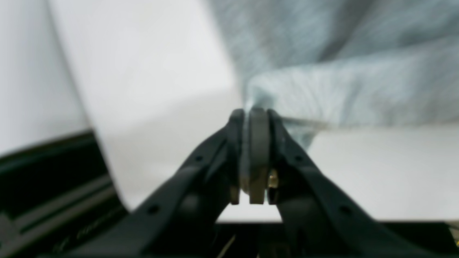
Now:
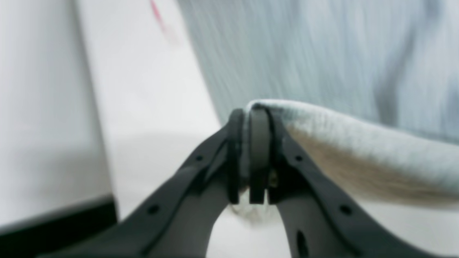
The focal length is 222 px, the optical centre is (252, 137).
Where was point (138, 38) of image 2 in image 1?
out of view
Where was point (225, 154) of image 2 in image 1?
on the gripper
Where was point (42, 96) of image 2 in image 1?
out of view
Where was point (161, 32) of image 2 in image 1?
out of view
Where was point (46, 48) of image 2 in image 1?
out of view
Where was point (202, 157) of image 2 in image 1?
on the gripper
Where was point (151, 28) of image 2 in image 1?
out of view
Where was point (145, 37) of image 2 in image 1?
out of view
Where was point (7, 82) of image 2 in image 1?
out of view
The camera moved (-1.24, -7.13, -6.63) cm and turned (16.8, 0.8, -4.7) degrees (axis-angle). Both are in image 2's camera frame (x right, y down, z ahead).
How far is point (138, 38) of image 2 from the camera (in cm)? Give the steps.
Match in image 1: out of view, so can't triangulate
Depth: about 37.8 cm
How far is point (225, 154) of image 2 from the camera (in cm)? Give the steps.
Match in image 1: it moves with the camera, so can't triangulate
Depth: about 9.1 cm
